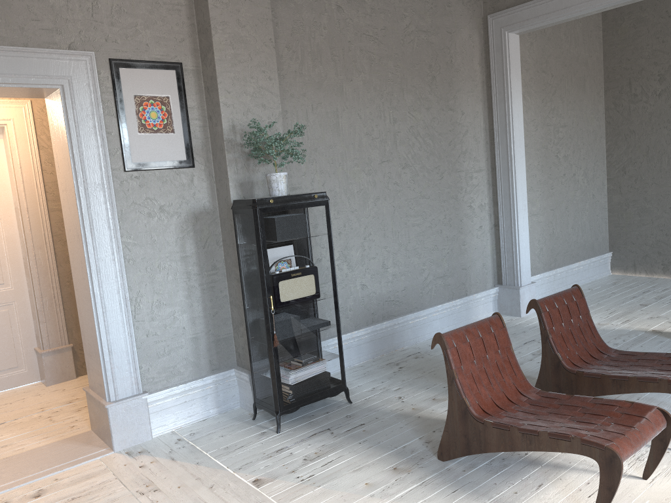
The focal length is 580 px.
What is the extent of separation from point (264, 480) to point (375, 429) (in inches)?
31.1

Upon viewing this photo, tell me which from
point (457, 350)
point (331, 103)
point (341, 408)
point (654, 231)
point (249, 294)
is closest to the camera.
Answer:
point (457, 350)

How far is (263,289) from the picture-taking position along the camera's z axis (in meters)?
3.54

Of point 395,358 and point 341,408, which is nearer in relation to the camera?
point 341,408

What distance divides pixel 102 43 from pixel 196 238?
131 cm

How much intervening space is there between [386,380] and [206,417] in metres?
1.33

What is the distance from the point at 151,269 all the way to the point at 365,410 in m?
1.67

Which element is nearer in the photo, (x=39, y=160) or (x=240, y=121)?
(x=240, y=121)

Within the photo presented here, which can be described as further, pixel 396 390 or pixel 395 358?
pixel 395 358

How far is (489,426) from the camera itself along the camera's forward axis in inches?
111

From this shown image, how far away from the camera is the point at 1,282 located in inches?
192

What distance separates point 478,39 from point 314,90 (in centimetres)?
211

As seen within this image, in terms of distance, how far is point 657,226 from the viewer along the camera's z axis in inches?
276

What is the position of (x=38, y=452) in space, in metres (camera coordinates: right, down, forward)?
(-2.00, 1.26, 3.62)

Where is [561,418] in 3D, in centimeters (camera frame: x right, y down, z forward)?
(95, 79, 275)

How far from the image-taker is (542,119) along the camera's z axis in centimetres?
643

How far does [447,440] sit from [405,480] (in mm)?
304

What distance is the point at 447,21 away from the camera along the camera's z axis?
5371 millimetres

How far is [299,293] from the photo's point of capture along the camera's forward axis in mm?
3695

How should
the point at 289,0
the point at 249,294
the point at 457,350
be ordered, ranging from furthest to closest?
the point at 289,0, the point at 249,294, the point at 457,350

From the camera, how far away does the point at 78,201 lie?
3412 mm

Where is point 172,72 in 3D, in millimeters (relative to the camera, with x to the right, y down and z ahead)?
(-1209, -1149, 3721)

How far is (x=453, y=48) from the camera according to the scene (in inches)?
214
